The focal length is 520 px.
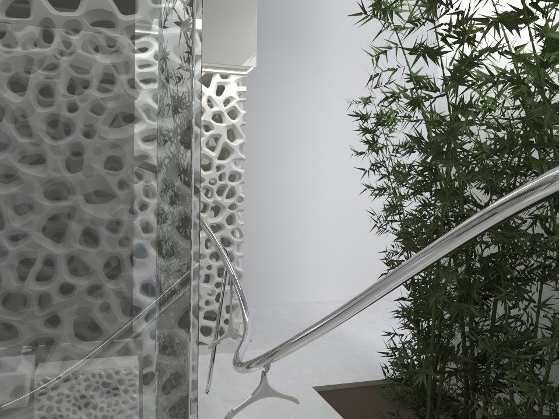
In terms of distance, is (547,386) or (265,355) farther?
(547,386)

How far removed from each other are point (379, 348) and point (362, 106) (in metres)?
4.25

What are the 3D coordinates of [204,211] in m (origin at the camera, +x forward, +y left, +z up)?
(6.82, 0.99, -0.02)

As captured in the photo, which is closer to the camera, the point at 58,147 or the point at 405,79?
the point at 58,147

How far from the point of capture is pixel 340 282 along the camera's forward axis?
8706 mm

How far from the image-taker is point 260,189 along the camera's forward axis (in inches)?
323

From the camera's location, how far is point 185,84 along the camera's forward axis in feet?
3.13

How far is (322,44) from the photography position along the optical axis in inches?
332

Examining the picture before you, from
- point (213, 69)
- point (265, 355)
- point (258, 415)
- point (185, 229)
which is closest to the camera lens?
point (185, 229)

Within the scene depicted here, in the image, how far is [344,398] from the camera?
472cm

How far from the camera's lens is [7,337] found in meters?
0.88

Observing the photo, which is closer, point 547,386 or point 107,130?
point 107,130

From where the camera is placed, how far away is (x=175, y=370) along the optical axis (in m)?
0.97

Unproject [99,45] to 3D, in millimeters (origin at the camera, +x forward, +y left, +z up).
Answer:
(906, 317, 290)

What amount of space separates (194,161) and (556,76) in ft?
12.0

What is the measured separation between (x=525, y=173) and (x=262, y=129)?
5372mm

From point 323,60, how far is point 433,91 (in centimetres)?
562

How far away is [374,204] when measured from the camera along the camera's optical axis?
8.84 m

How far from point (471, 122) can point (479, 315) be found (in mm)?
1150

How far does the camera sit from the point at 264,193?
8227 millimetres

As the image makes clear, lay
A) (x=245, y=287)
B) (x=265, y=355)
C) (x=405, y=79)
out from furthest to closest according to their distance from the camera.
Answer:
(x=405, y=79) → (x=245, y=287) → (x=265, y=355)

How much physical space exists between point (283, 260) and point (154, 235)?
24.5 feet

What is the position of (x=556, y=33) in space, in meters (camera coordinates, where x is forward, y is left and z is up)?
(2.52, -1.34, 0.85)
